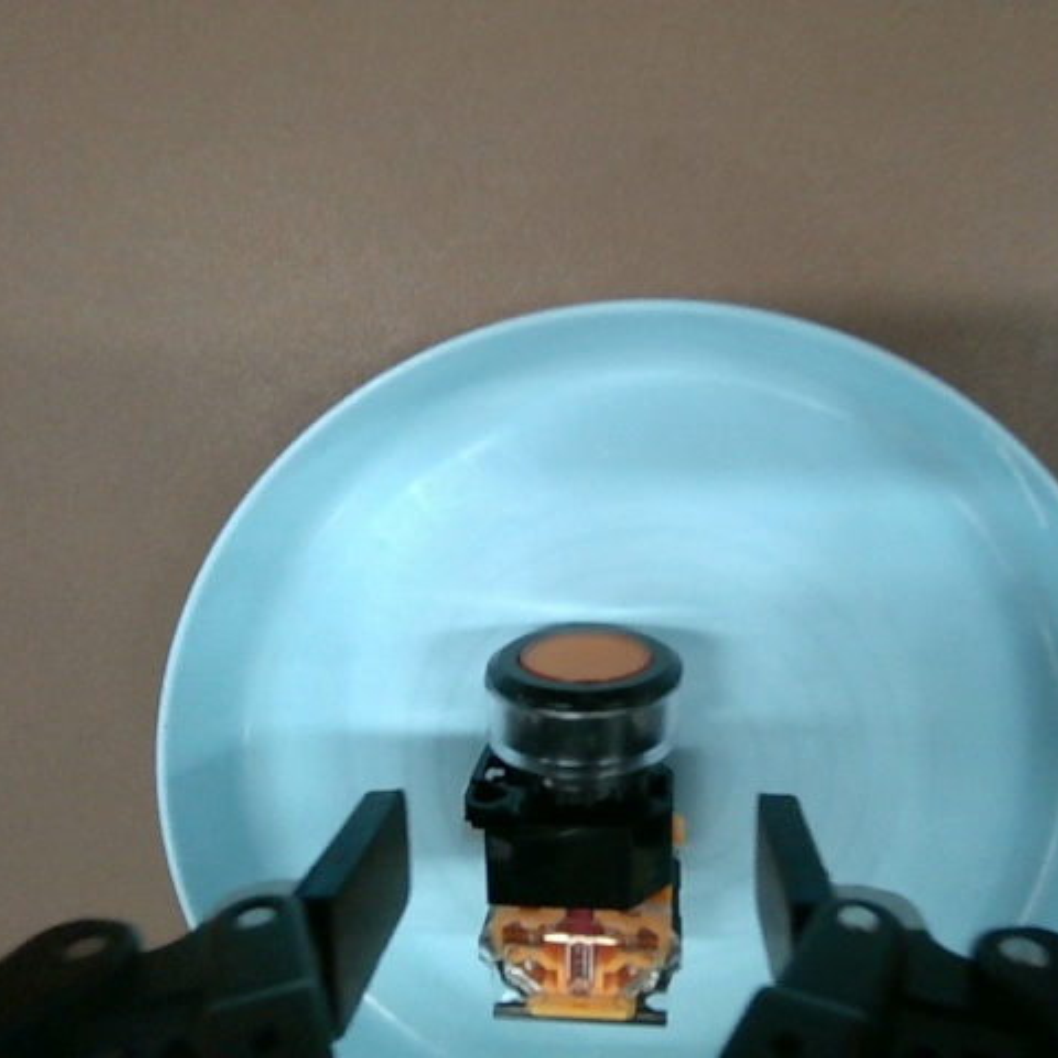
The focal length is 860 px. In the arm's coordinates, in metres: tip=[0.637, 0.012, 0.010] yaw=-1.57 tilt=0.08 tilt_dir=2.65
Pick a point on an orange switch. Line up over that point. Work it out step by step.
Orange switch: pixel (578, 761)
Spot straight below the gripper: (579, 861)
Offset right in the image ≈ 0.003 m
Offset up in the image ≈ 0.028 m
Image right, in the arm's axes = (cos(yaw), sin(yaw)) = (cos(-1.57), sin(-1.57)) = (0.001, -1.000)
Image up, in the arm's axes = (-sin(yaw), cos(yaw)) = (1.000, 0.001)
Move = offset right * image right + offset up * image up = 0.003 * (0.001, -1.000) + 0.028 * (1.000, 0.001) = (0.028, -0.003) m
Target = tip + move = (0.637, 0.012) + (0.028, -0.003) = (0.665, 0.009) m
Distance to move = sqrt(0.028^2 + (-0.003)^2) = 0.028 m
Lined up before moving (within 0.02 m)? 0.028 >= 0.02, so no
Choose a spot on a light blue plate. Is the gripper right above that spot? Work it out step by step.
Light blue plate: pixel (803, 508)
Spot straight below the gripper: (579, 861)
Offset right in the image ≈ 0.043 m
Offset up in the image ≈ 0.067 m
Image right, in the arm's axes = (cos(yaw), sin(yaw)) = (cos(-1.57), sin(-1.57)) = (0.001, -1.000)
Image up, in the arm's axes = (-sin(yaw), cos(yaw)) = (1.000, 0.001)
Move = offset right * image right + offset up * image up = 0.043 * (0.001, -1.000) + 0.067 * (1.000, 0.001) = (0.067, -0.043) m
Target = tip + move = (0.637, 0.012) + (0.067, -0.043) = (0.704, -0.031) m
Distance to move = sqrt(0.067^2 + (-0.043)^2) = 0.080 m
Lined up (within 0.02 m)? 0.080 >= 0.02, so no
